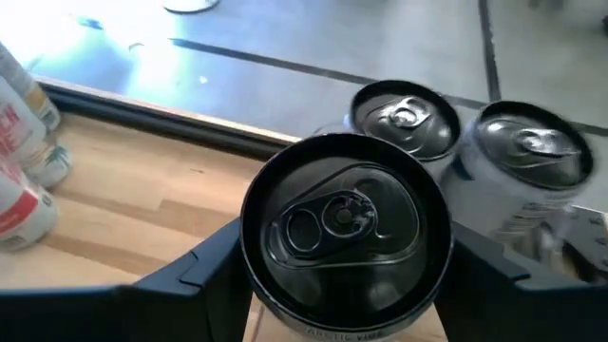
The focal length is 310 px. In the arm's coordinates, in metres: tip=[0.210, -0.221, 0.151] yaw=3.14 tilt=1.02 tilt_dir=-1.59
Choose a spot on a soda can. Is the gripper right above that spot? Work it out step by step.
Soda can: at (344, 231)
Spot straight below the gripper: (339, 223)
Gap right in the picture ≈ -0.002 m
Gap up in the picture ≈ -0.015 m
Picture right, in the arm's axes = (cos(yaw), sin(yaw)) = (cos(3.14), sin(3.14)) = (-1.000, 0.002)
Picture up, in the arm's axes = (-sin(yaw), cos(yaw)) = (-0.002, -1.000)
Move = gap right * picture right + gap up * picture up = -0.002 * (-1.000, 0.002) + (-0.015) * (-0.002, -1.000) = (0.002, 0.015) m
New position = tip + move = (0.210, -0.221) + (0.002, 0.015) = (0.212, -0.206) m
Length of the move = sqrt(0.002^2 + 0.015^2) = 0.015 m
Lined up (within 0.02 m)? 0.015 < 0.02, so yes
